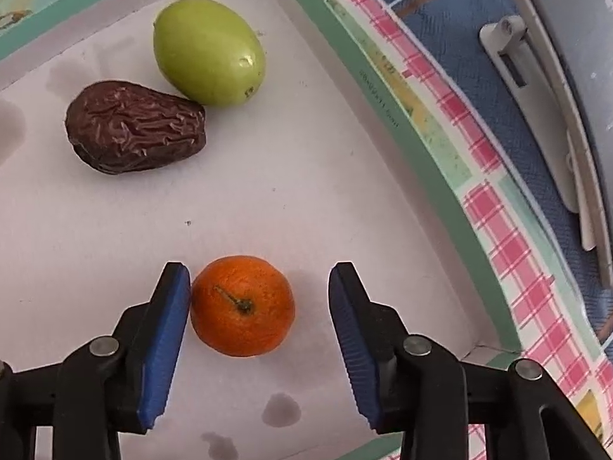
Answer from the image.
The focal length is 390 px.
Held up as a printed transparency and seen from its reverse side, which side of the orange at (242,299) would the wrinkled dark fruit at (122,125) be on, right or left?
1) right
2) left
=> 1
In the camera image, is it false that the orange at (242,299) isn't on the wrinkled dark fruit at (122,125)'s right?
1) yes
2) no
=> 1
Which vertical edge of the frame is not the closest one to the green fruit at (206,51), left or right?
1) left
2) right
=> 2
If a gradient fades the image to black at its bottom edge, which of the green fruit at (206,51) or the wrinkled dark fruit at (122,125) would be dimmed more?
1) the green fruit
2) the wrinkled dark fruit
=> 2
